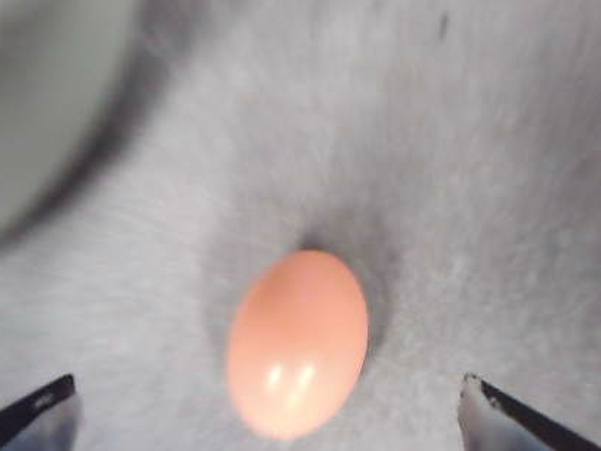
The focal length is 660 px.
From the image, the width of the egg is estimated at 0.04 metres.
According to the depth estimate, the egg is 0.19 metres from the camera.
